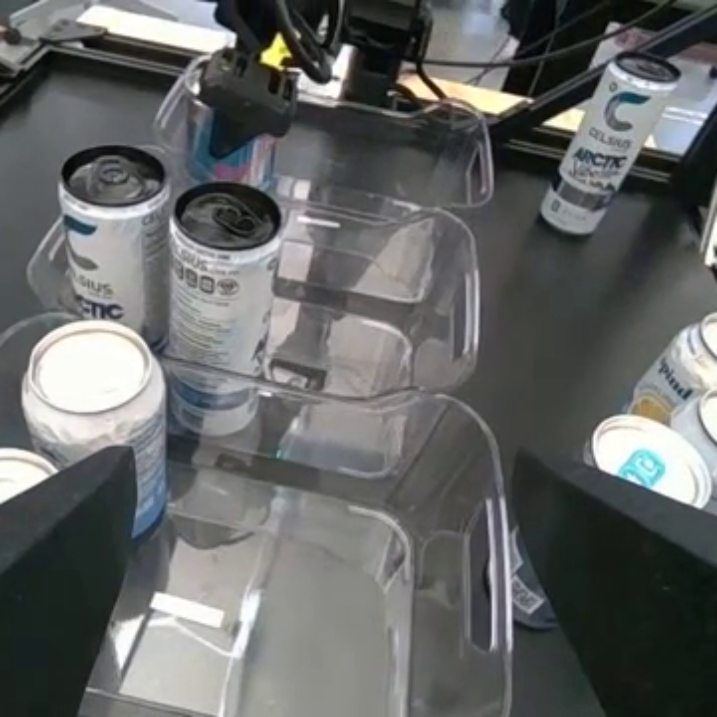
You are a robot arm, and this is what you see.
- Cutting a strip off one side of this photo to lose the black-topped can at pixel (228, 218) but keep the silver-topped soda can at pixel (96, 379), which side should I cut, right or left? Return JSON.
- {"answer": "right"}
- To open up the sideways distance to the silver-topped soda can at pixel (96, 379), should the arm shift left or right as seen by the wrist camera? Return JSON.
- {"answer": "right"}
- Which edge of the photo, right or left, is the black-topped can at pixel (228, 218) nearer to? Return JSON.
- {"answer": "left"}
